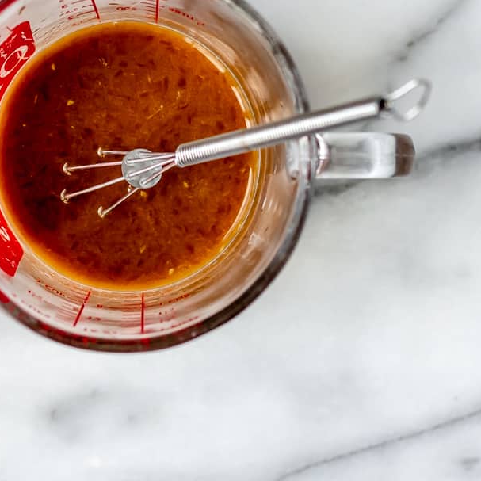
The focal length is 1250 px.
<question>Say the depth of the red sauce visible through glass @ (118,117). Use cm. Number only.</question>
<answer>41.2</answer>
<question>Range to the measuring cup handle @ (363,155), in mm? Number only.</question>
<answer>395</answer>
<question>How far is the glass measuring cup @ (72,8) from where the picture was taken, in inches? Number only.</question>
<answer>16.0</answer>
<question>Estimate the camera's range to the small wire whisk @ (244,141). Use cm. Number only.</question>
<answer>33.0</answer>
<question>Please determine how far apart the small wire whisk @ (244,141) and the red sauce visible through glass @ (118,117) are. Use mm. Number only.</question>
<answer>89</answer>
